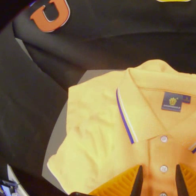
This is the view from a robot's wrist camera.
| farthest of the surface at <177, 130> and the orange polo shirt near <95, 138> | The orange polo shirt near <95, 138> |
| the surface at <97, 86> or the surface at <178, 63> farther away | The surface at <178, 63> |
| depth of the surface at <161, 78> | 184 millimetres |
| the surface at <133, 176> z distance from camera | 102 millimetres |
